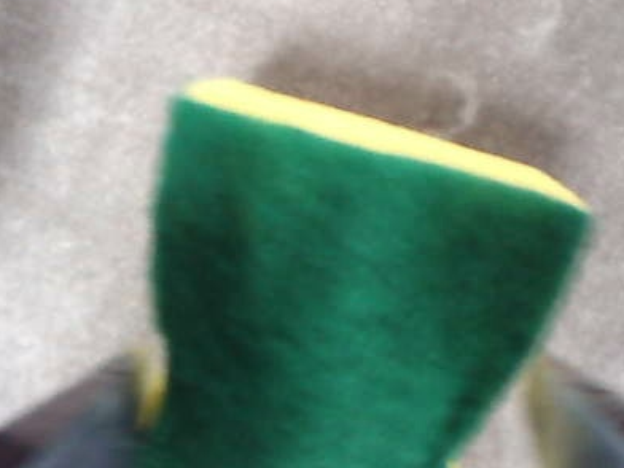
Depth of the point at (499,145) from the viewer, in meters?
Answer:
Close to 0.139 meters.
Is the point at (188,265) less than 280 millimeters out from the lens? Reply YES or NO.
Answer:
YES
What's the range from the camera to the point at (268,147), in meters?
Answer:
0.106 meters from the camera.
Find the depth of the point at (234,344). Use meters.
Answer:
Roughly 0.114 meters from the viewpoint.
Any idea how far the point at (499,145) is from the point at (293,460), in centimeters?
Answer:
Somewhere around 7.1 centimeters.
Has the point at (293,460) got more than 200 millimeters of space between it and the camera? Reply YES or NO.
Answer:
NO
